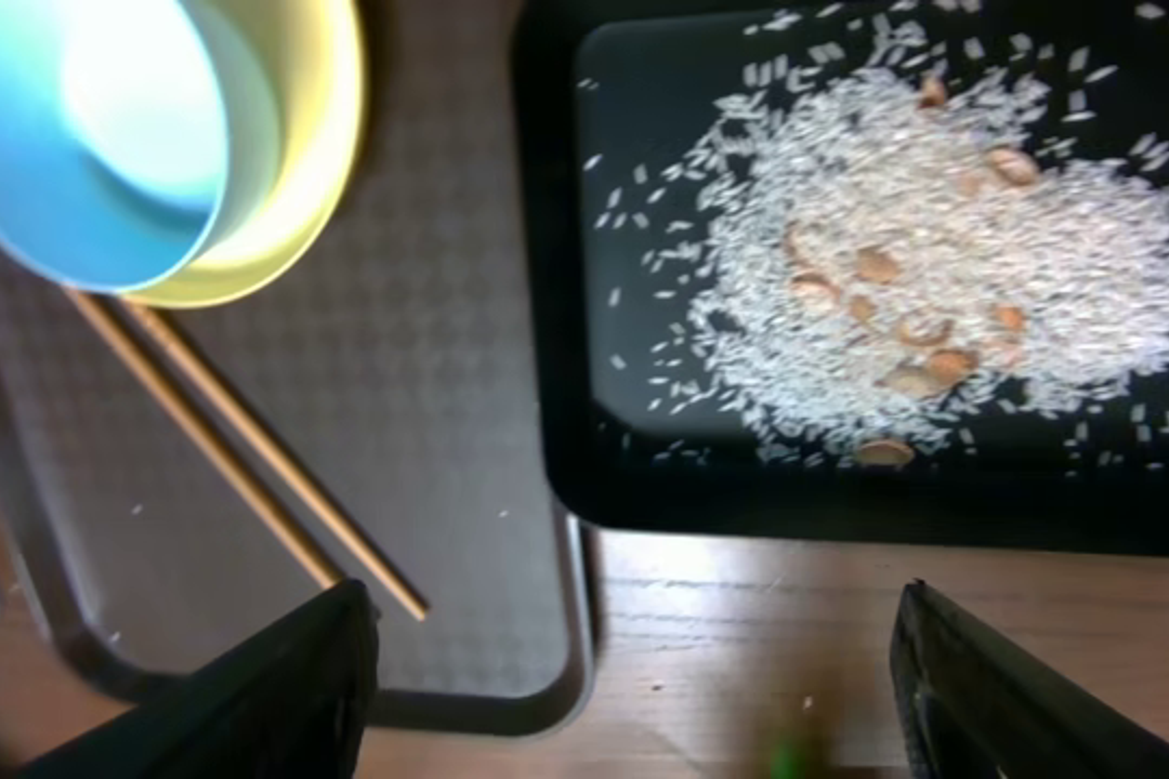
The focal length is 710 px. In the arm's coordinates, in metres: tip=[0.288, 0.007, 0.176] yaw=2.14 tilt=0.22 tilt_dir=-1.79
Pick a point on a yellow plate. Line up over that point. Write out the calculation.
Yellow plate: at (301, 35)
Spot straight below the gripper: (703, 348)
Error right in the picture ≈ -0.150 m
Error up in the picture ≈ 0.114 m
Picture right, in the arm's axes = (cos(yaw), sin(yaw)) = (cos(2.14), sin(2.14)) = (-0.539, 0.842)
Picture up, in the arm's axes = (-sin(yaw), cos(yaw)) = (-0.842, -0.539)
Move = error right · picture right + error up · picture up = -0.150 · (-0.539, 0.842) + 0.114 · (-0.842, -0.539) = (-0.015, -0.188) m
Target = tip + move = (0.288, 0.007) + (-0.015, -0.188) = (0.273, -0.181) m
Length of the move = √((-0.015)² + (-0.188)²) = 0.189 m
Lined up to begin with (within 0.02 m)? 0.189 ≥ 0.02, so no
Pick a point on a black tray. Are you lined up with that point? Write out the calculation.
Black tray: at (663, 53)
Spot straight below the gripper: (703, 348)
Error right in the picture ≈ -0.016 m
Error up in the picture ≈ 0.104 m
Picture right, in the arm's axes = (cos(yaw), sin(yaw)) = (cos(2.14), sin(2.14)) = (-0.539, 0.842)
Picture up, in the arm's axes = (-sin(yaw), cos(yaw)) = (-0.842, -0.539)
Move = error right · picture right + error up · picture up = -0.016 · (-0.539, 0.842) + 0.104 · (-0.842, -0.539) = (-0.079, -0.070) m
Target = tip + move = (0.288, 0.007) + (-0.079, -0.070) = (0.209, -0.063) m
Length of the move = √((-0.079)² + (-0.070)²) = 0.106 m
Lined up (within 0.02 m)? 0.106 ≥ 0.02, so no
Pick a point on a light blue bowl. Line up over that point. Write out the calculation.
Light blue bowl: at (104, 234)
Spot straight below the gripper: (703, 348)
Error right in the picture ≈ -0.236 m
Error up in the picture ≈ 0.042 m
Picture right, in the arm's axes = (cos(yaw), sin(yaw)) = (cos(2.14), sin(2.14)) = (-0.539, 0.842)
Picture up, in the arm's axes = (-sin(yaw), cos(yaw)) = (-0.842, -0.539)
Move = error right · picture right + error up · picture up = -0.236 · (-0.539, 0.842) + 0.042 · (-0.842, -0.539) = (0.092, -0.221) m
Target = tip + move = (0.288, 0.007) + (0.092, -0.221) = (0.380, -0.214) m
Length of the move = √(0.092² + (-0.221)²) = 0.239 m
Lined up to begin with (within 0.02 m)? 0.239 ≥ 0.02, so no
